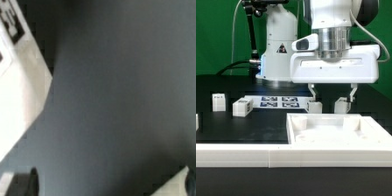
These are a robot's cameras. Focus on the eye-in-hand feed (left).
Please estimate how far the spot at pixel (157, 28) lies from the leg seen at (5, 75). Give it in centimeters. approx. 8.9 cm
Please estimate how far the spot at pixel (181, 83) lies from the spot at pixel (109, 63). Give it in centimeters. approx. 5.2 cm
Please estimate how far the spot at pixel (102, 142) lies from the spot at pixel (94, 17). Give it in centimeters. approx. 5.0 cm
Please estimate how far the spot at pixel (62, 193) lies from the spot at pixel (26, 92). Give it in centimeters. approx. 6.3 cm
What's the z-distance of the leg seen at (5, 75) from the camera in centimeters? approx. 8.1 cm
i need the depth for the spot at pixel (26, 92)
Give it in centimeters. approx. 8.4 cm
